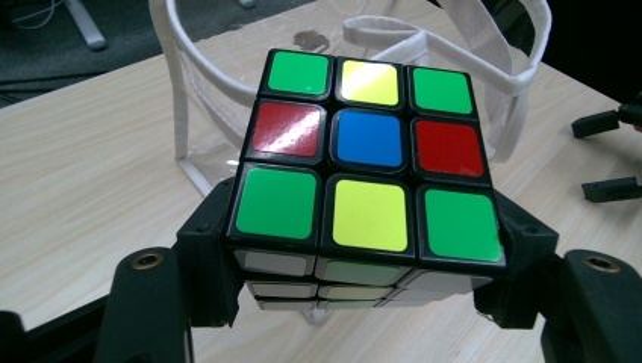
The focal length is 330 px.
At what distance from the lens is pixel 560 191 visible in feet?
1.117

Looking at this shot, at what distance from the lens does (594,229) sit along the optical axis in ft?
1.038

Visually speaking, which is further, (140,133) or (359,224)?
(140,133)

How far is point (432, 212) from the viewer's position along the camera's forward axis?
2.74 inches

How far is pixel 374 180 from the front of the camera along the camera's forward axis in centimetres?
7.3

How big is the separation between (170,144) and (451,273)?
12.88 inches

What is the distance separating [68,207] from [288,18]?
0.384m

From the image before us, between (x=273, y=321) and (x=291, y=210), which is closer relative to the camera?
(x=291, y=210)

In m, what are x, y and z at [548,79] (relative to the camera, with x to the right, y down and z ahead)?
(0.320, -0.144, 0.458)

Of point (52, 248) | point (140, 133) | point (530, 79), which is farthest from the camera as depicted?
point (140, 133)

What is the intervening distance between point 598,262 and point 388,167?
0.144ft

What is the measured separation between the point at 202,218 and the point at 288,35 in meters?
0.452

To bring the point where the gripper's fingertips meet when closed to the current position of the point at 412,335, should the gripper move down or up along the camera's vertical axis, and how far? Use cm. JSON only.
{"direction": "down", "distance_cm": 10.8}

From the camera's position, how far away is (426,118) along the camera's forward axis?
0.082m

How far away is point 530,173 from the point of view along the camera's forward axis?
13.85 inches

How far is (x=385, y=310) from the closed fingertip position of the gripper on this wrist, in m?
0.173

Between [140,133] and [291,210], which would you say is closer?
[291,210]

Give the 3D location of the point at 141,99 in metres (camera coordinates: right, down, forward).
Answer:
(-0.203, -0.094, 0.369)

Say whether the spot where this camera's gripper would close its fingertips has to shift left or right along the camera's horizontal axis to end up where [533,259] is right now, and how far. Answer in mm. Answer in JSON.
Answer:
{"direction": "right", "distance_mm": 35}

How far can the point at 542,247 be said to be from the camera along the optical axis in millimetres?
67

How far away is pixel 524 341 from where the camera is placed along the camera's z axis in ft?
0.820

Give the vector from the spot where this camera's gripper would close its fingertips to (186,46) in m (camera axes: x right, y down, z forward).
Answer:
(-0.072, -0.071, 0.040)

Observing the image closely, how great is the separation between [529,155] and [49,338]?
0.423m

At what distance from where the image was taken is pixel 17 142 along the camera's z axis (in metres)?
0.319

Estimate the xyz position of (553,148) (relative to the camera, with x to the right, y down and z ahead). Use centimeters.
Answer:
(26.8, -3.8, 37.7)

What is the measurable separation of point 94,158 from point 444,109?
341 millimetres

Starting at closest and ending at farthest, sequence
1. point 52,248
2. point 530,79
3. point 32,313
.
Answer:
point 530,79
point 32,313
point 52,248
